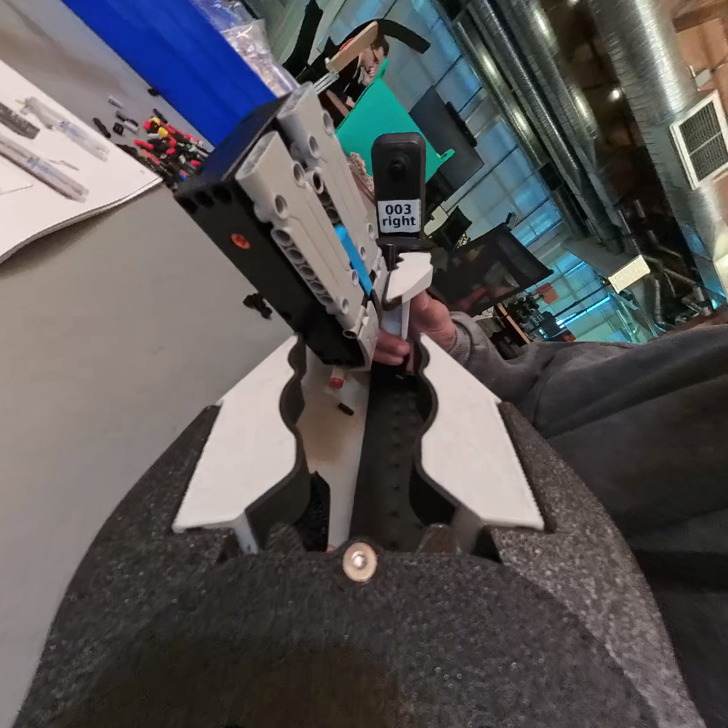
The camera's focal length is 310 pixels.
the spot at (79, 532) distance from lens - 0.121 m.
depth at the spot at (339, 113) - 2.271 m.
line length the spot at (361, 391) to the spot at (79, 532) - 0.234 m.
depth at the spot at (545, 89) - 4.417 m.
